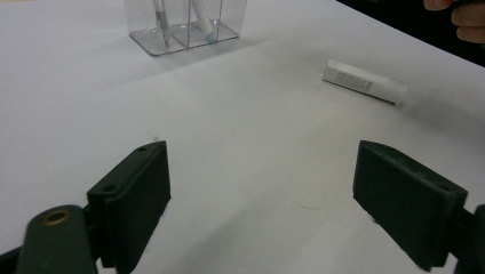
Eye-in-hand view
What does the white glue stick at (342, 74) measure across? Roughly is fine.

0.02 m

Longest side of the white glue stick at (342, 74) — how long? Roughly is fine.

0.09 m

